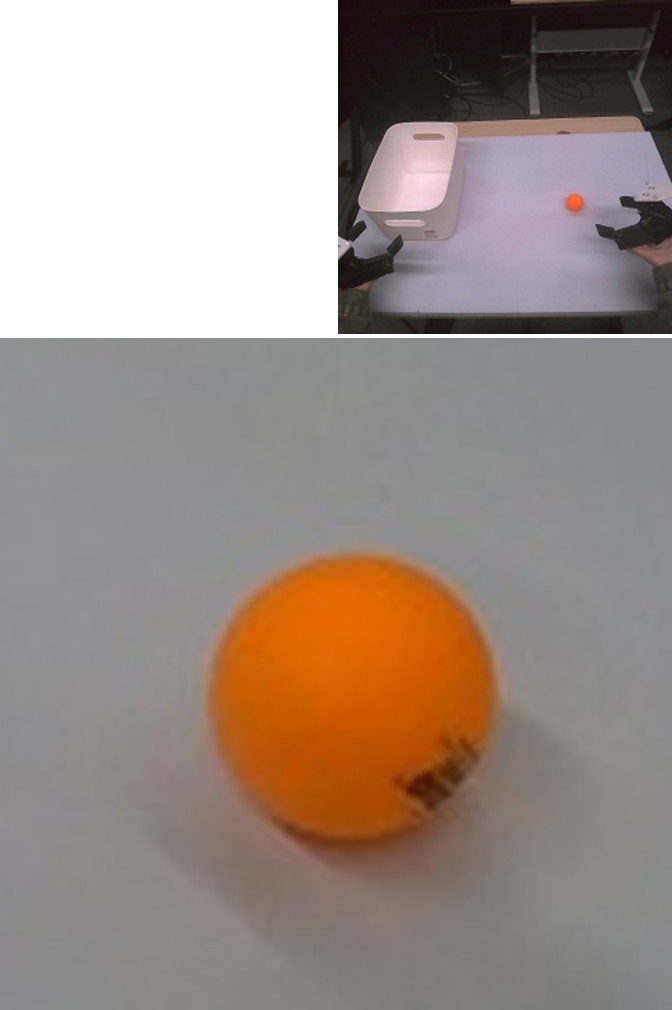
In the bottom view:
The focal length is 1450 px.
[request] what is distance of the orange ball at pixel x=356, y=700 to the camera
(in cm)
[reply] Somewhere near 20.0 cm.
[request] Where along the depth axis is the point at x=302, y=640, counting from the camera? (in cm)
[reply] 20.4 cm.
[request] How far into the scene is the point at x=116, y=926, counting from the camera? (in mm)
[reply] Maybe 207 mm.
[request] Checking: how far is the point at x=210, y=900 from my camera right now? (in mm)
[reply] Looks like 212 mm.
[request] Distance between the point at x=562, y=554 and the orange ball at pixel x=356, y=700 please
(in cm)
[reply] 7.9 cm or so.
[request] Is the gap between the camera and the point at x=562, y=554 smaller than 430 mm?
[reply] yes
